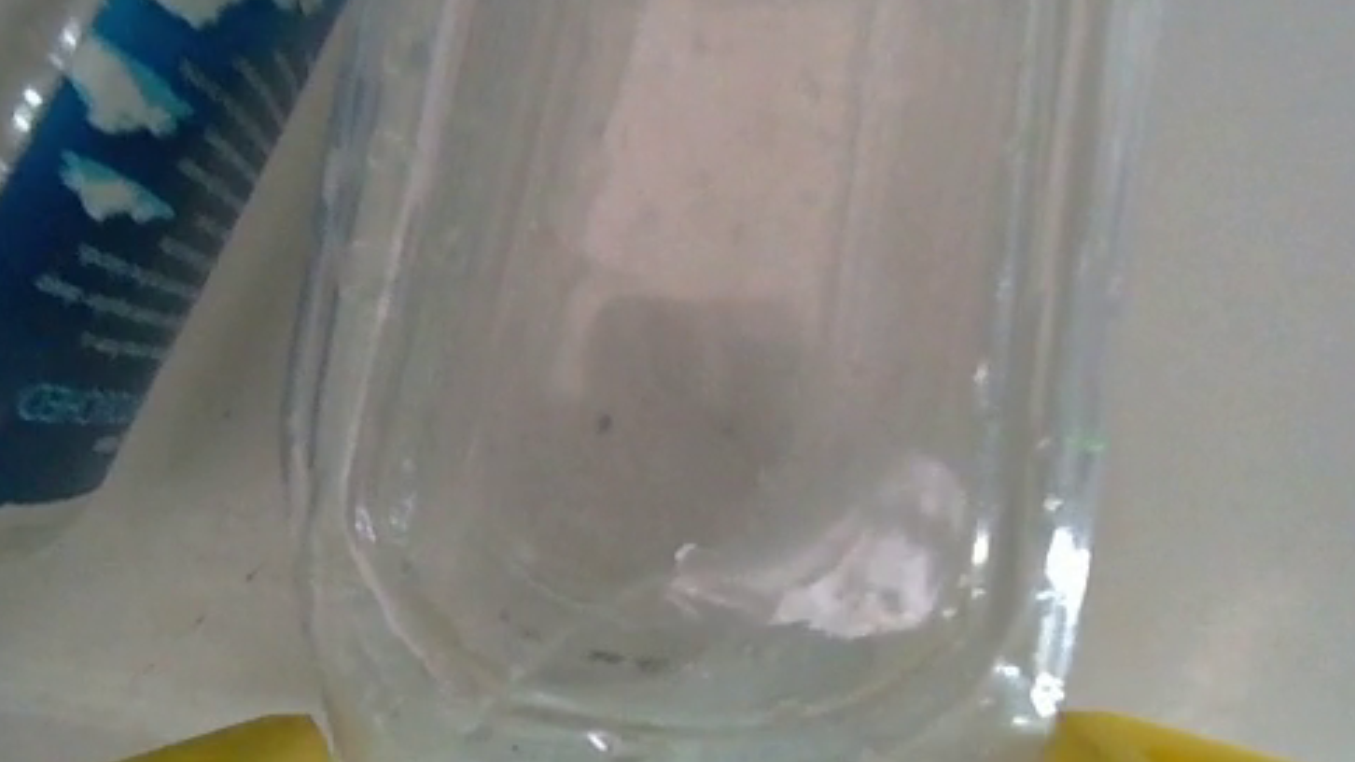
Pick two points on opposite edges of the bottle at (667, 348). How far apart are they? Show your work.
Physical size ≈ 8.7 cm
Opposite edges: (306, 300), (1095, 405)
Apparent size = √((1095 − 306)² + (405 − 300)²) = 796 px
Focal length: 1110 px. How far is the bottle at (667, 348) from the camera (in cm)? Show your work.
Distance from the camera = focal length × physical size / apparent size = 1110 × 8.7 / 796 = 12.1 cm
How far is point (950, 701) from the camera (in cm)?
12.4
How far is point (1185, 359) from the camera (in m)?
0.124
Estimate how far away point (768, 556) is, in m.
0.125
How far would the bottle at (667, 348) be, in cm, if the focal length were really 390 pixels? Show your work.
Distance from the camera = focal length × physical size / apparent size = 390 × 8.7 / 796 = 4.3 cm
